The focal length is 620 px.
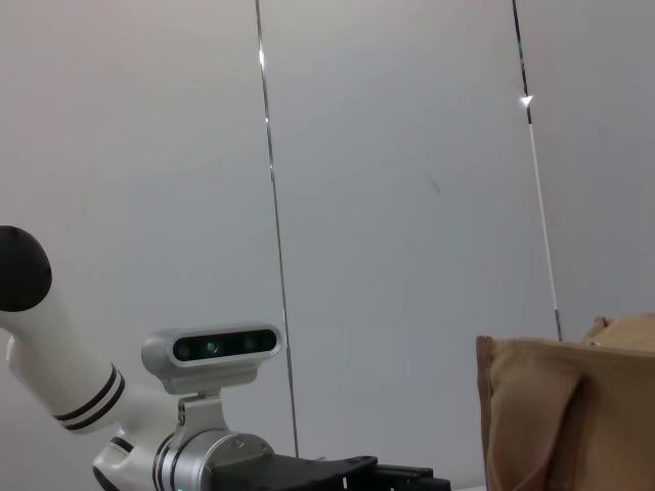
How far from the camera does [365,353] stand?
0.86 m

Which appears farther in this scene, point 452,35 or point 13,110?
point 452,35

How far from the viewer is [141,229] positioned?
0.82m

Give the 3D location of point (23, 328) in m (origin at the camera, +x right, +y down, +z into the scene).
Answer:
(-0.207, 0.055, 0.416)

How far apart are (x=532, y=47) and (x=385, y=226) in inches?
14.41

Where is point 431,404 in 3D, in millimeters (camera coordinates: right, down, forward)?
(135, 221, 870)

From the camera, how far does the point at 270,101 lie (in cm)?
87.4

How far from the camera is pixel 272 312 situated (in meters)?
0.84

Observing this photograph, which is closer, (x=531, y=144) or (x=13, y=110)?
(x=13, y=110)

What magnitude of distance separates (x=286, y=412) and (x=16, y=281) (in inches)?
19.33

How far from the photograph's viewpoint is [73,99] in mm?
817

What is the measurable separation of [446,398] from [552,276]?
244 millimetres

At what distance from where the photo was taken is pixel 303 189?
2.849ft

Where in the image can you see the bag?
(568, 414)

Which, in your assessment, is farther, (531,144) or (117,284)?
(531,144)

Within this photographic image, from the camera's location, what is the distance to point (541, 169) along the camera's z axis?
94.4 cm

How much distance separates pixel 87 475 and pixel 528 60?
0.85 meters

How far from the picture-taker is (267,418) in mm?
823
